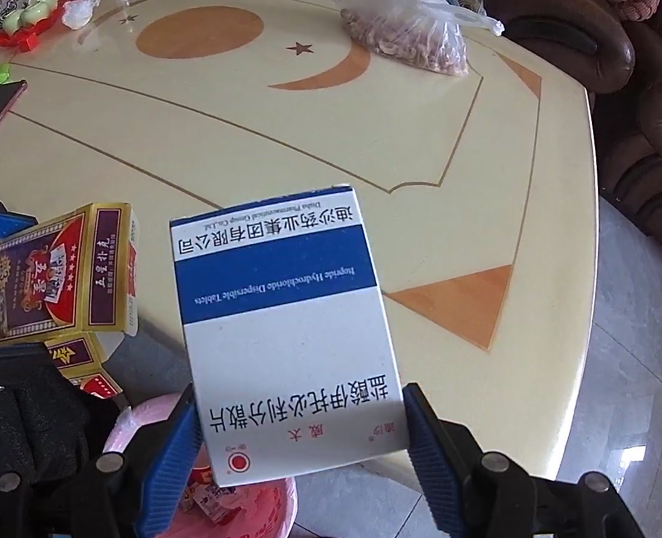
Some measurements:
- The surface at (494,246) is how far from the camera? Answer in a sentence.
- The surface at (494,246) sits 342 millimetres from the camera.
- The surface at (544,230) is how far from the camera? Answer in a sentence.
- The surface at (544,230) sits 363 millimetres from the camera.
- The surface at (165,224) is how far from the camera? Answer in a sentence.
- The surface at (165,224) sits 308 millimetres from the camera.
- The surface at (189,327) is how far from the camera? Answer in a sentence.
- The surface at (189,327) sits 102 millimetres from the camera.
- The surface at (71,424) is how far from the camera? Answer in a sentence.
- The surface at (71,424) sits 352 millimetres from the camera.
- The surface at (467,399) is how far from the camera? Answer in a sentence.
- The surface at (467,399) sits 272 millimetres from the camera.
